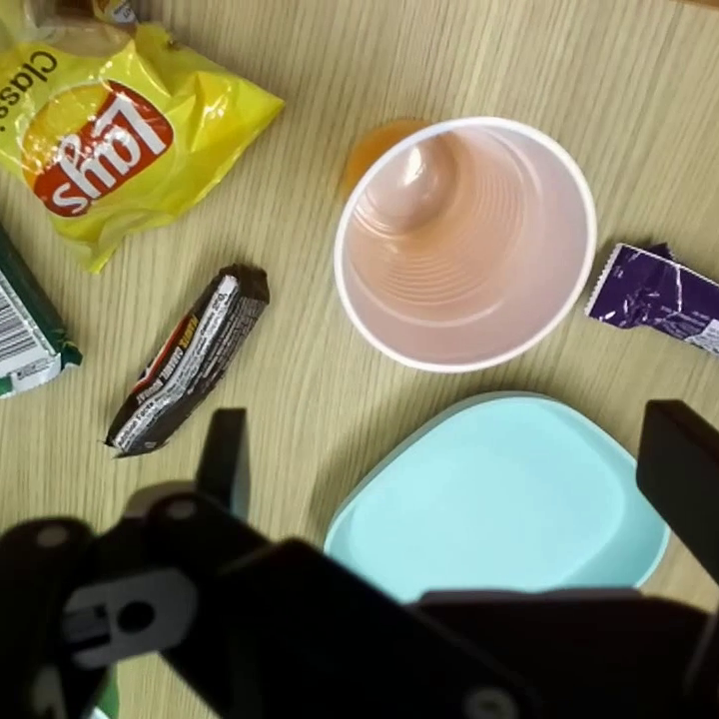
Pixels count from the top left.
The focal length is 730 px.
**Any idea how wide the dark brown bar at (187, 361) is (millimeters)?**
35 millimeters

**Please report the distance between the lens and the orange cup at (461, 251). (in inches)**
13.1 inches

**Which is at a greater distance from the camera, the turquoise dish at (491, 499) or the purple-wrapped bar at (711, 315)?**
the turquoise dish

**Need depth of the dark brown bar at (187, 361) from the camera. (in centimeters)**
36.4 centimeters

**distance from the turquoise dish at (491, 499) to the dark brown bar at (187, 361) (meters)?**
0.207 meters

